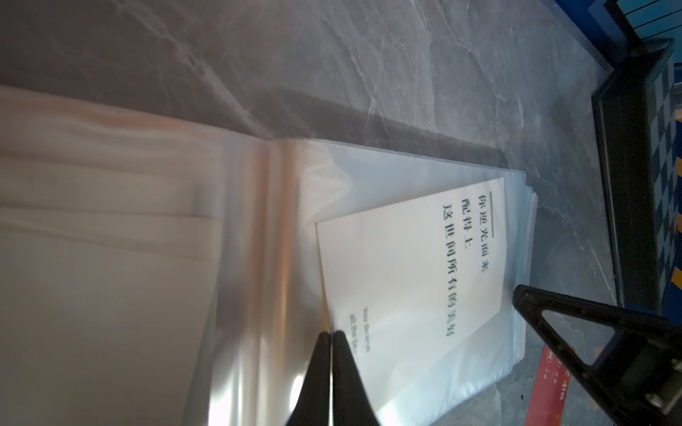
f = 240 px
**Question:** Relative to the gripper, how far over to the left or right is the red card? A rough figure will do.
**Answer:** right by 9 in

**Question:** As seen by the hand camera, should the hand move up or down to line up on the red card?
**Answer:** down

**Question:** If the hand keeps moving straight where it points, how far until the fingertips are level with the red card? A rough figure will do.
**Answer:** 3 in

